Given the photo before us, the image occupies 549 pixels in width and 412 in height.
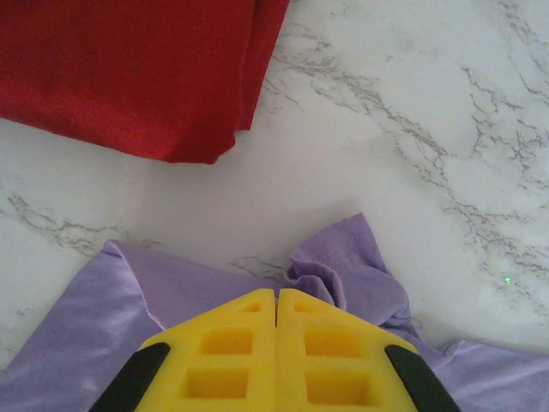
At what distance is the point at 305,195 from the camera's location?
198 millimetres

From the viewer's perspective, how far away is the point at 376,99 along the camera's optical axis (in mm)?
200

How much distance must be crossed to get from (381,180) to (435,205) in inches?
1.59

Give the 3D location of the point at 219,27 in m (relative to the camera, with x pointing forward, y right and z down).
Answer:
(0.145, -0.024, -0.077)

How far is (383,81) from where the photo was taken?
0.199 meters

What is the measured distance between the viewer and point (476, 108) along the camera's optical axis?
21.0cm

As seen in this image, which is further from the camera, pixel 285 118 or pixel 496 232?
pixel 496 232

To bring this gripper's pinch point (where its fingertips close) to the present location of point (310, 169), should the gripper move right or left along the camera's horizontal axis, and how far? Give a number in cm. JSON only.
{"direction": "right", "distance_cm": 2.1}

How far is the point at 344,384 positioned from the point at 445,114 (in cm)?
19.6

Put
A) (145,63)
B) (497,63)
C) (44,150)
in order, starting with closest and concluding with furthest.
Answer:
(145,63) < (44,150) < (497,63)

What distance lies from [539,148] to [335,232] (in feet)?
0.495

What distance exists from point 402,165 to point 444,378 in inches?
5.70

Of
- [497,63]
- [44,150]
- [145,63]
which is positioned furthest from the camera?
[497,63]

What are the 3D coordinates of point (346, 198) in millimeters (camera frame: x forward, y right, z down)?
(202, 44, -3)

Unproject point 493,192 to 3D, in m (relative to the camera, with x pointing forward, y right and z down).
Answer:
(0.217, 0.144, -0.008)

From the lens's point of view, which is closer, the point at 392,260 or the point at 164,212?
the point at 164,212

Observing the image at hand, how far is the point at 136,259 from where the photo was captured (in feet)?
0.587

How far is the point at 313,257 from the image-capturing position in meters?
0.193

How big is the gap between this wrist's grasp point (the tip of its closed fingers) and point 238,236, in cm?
10.2

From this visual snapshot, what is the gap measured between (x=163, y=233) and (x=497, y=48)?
0.234 meters

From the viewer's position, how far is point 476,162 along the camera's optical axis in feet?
0.701

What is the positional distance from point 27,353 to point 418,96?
0.873 feet

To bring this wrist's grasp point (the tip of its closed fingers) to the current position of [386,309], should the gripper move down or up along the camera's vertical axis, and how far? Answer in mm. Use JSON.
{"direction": "down", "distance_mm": 30}

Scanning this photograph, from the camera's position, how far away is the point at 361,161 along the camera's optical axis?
202 millimetres

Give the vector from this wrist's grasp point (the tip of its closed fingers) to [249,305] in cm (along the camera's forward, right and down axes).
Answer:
(-1.3, -0.7, -0.5)

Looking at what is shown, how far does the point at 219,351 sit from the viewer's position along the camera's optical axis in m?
0.075

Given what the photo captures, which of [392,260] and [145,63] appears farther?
[392,260]
